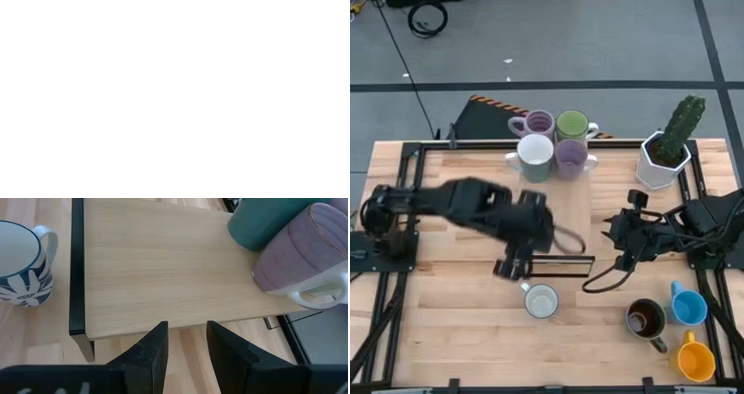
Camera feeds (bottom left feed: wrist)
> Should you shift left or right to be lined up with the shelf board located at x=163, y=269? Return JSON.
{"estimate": "left"}
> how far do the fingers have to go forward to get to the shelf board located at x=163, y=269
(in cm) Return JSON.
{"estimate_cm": 12.8}
